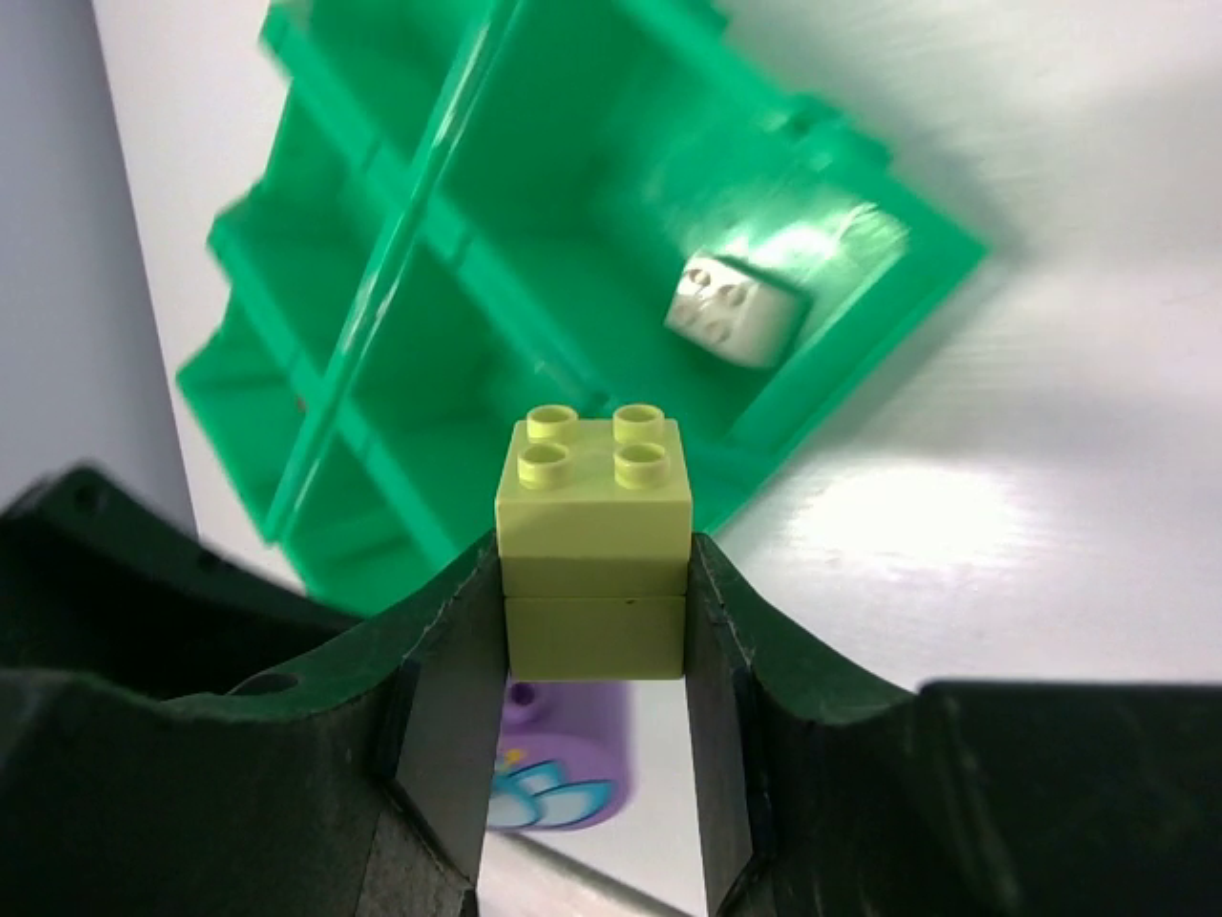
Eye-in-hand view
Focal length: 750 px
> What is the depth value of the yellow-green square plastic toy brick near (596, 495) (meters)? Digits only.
0.123
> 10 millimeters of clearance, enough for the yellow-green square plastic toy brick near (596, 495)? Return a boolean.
False
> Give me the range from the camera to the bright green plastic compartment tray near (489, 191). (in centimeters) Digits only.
31.9
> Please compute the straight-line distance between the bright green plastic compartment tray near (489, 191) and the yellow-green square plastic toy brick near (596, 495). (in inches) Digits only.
9.3
